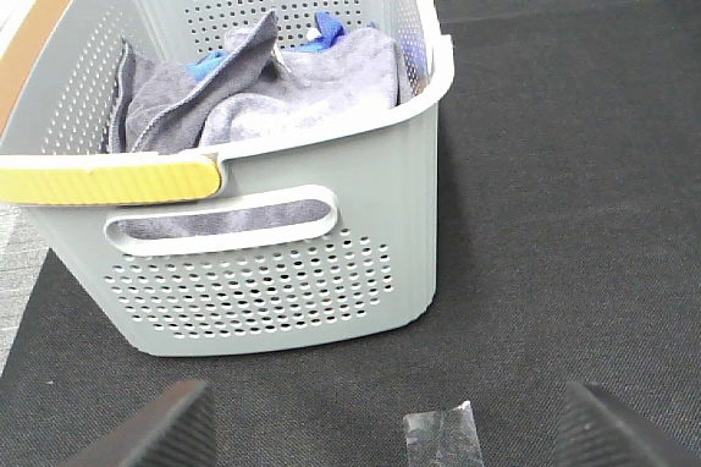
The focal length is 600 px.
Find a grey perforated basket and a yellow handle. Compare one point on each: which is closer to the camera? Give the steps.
Grey perforated basket: pixel (270, 270), depth: about 35.9 cm
Yellow handle: pixel (111, 182), depth: about 28.6 cm
Depths: 28.6 < 35.9
Answer: yellow handle
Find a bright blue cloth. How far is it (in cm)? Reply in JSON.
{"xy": [327, 27], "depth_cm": 58.1}
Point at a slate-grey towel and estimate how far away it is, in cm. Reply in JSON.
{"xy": [294, 92], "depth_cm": 49.0}
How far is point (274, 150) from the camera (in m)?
0.280
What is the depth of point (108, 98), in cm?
48.7
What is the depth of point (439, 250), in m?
0.485
